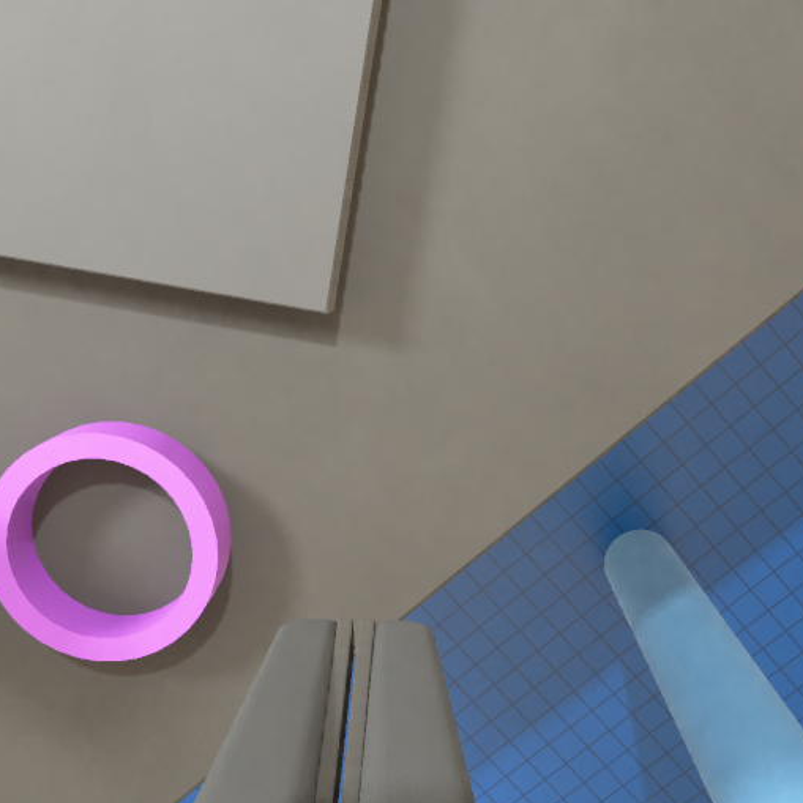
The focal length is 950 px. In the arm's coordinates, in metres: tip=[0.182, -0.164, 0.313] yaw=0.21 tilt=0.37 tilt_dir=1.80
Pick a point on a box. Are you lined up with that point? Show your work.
Box: pixel (112, 134)
Going straight down, the gripper lands at: (418, 359)
Offset right in the picture ≈ -0.112 m
Offset up in the picture ≈ 0.086 m
Picture right, in the arm's axes = (cos(yaw), sin(yaw)) = (cos(0.21), sin(0.21)) = (0.978, 0.208)
Picture up, in the arm's axes = (-sin(yaw), cos(yaw)) = (-0.208, 0.978)
Move = offset right × picture right + offset up × picture up = -0.112 × (0.978, 0.208) + 0.086 × (-0.208, 0.978) = (-0.127, 0.061) m
New position = tip + move = (0.182, -0.164) + (-0.127, 0.061) = (0.055, -0.103) m
Distance to move = √((-0.127)² + 0.061²) = 0.141 m
Lined up (within 0.02 m)? 0.141 ≥ 0.02, so no
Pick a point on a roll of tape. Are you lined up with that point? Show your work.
Roll of tape: pixel (46, 597)
Going straight down, the gripper lands at: (418, 359)
Offset right in the picture ≈ -0.157 m
Offset up in the picture ≈ -0.099 m
Picture right, in the arm's axes = (cos(yaw), sin(yaw)) = (cos(0.21), sin(0.21)) = (0.978, 0.208)
Picture up, in the arm's axes = (-sin(yaw), cos(yaw)) = (-0.208, 0.978)
Move = offset right × picture right + offset up × picture up = -0.157 × (0.978, 0.208) + (-0.099) × (-0.208, 0.978) = (-0.133, -0.129) m
New position = tip + move = (0.182, -0.164) + (-0.133, -0.129) = (0.049, -0.293) m
Distance to move = √((-0.133)² + (-0.129)²) = 0.185 m
Lined up (within 0.02 m)? 0.185 ≥ 0.02, so no
